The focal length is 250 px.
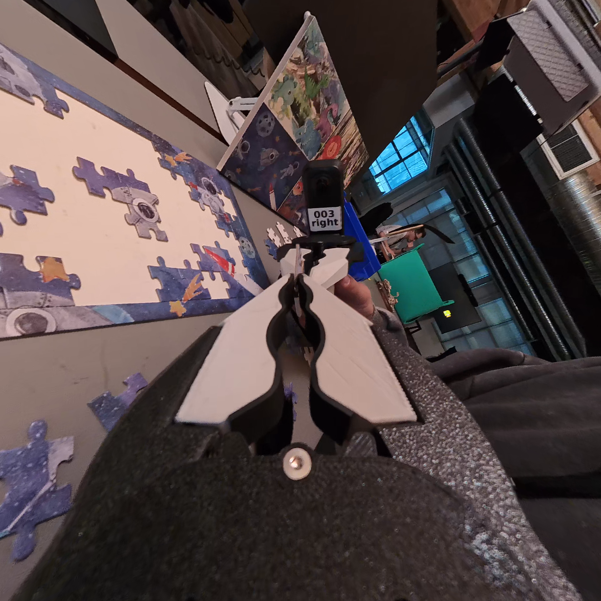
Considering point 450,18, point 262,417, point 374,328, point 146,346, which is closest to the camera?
point 262,417

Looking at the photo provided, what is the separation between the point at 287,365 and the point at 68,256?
0.753 ft

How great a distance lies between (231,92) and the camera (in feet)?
8.419

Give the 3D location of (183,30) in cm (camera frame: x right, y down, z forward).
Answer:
(-99.1, -228.6, 213.8)

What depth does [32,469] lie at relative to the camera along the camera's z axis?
0.111 metres

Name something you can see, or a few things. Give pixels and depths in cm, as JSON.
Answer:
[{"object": "bench", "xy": [81, 364], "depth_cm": 14.2}]

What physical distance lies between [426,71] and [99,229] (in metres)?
0.703

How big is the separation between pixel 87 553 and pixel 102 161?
0.264 m

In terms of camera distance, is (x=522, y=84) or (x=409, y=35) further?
(x=522, y=84)

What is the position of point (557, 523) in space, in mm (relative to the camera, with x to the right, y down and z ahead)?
(202, 176, 198)

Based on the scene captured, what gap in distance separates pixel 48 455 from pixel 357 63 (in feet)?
1.956

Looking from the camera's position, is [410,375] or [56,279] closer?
[410,375]

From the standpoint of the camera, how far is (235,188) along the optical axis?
15.79 inches

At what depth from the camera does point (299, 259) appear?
0.519 feet

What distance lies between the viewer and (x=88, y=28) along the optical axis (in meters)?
0.264

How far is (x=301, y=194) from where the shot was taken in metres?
0.510

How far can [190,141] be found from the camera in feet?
1.127

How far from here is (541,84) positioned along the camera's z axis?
66.4cm
